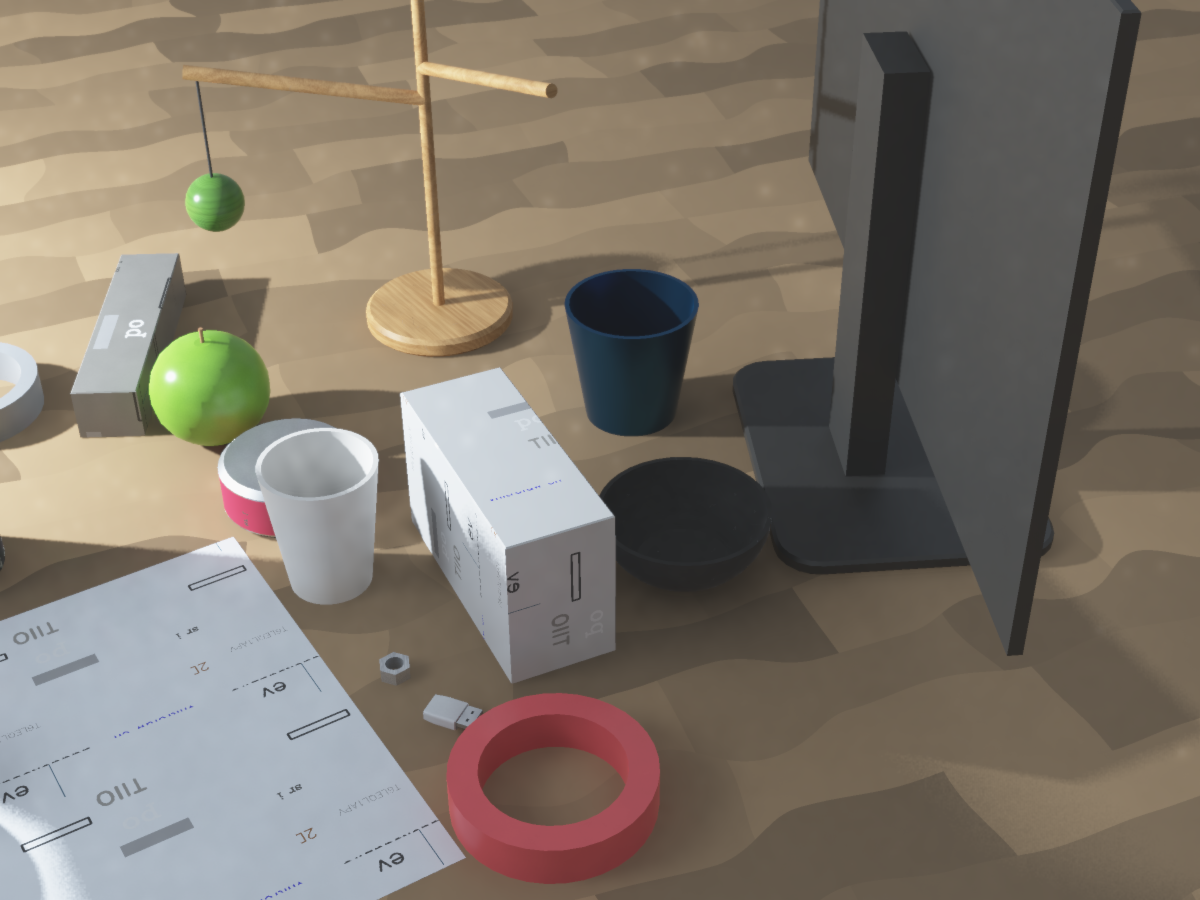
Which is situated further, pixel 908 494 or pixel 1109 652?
pixel 908 494

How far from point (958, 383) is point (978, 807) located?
0.22 m

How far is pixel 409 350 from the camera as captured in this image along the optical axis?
48.00 inches

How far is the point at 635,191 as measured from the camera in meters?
1.42

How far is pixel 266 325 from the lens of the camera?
1257 millimetres

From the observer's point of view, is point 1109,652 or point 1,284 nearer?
point 1109,652

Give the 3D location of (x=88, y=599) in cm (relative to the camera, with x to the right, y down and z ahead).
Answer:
(-29.8, 8.7, 101.5)

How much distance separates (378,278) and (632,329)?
0.788 feet

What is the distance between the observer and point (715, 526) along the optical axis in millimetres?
1053

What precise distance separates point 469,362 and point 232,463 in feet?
0.70

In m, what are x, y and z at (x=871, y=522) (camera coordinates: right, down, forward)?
(0.164, 0.044, 1.053)

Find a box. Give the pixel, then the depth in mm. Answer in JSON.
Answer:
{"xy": [128, 345], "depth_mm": 1169}

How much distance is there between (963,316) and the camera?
90.0 cm

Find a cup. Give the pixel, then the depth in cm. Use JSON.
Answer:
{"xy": [631, 367], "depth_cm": 110.0}

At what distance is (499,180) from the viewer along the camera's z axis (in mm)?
1436

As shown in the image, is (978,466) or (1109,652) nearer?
(978,466)

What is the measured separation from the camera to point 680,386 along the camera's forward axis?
3.744 ft

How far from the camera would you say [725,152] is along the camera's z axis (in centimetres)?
147.5

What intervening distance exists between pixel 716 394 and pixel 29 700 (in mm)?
487
